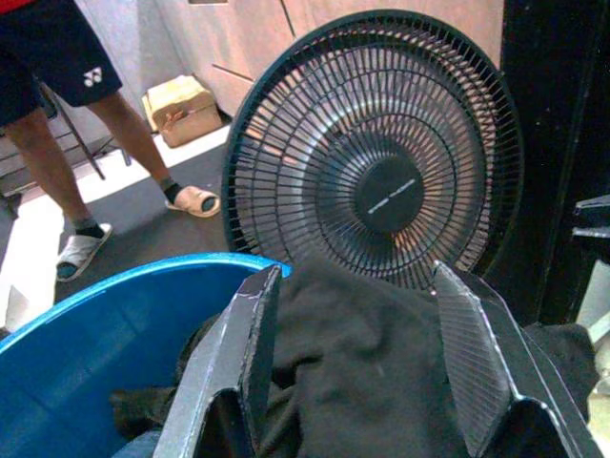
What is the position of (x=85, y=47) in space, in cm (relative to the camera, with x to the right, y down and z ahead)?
(-57.2, -46.7, 100.4)

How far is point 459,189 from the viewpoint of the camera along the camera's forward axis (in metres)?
0.438

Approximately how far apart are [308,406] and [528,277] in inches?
19.43

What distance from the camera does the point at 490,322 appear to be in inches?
3.15

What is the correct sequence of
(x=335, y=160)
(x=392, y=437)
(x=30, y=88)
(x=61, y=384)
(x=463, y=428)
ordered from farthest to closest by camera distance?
(x=30, y=88) → (x=335, y=160) → (x=61, y=384) → (x=392, y=437) → (x=463, y=428)

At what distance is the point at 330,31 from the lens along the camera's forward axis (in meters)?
0.344

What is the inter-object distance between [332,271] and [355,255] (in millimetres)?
195

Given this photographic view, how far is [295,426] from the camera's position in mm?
178

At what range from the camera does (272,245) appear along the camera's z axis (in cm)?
38.1

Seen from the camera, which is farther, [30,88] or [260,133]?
[30,88]

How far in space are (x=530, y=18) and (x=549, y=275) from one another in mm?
320

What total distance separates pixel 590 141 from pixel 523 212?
0.122 meters

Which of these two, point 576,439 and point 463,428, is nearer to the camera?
point 576,439

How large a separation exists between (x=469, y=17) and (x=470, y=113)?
0.168 meters

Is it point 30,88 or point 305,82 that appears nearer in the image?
point 305,82

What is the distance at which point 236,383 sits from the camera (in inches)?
2.69

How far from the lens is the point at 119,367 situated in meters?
0.332

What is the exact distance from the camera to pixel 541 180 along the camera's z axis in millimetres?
450

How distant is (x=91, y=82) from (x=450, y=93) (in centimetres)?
99.2

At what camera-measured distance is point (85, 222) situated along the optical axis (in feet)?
4.157

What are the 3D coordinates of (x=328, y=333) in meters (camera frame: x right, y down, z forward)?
(0.011, 0.053, 0.197)

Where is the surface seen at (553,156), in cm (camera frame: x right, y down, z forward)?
(27.1, -7.8, 42.6)

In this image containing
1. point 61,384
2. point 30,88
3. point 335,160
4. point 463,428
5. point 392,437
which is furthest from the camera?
point 30,88
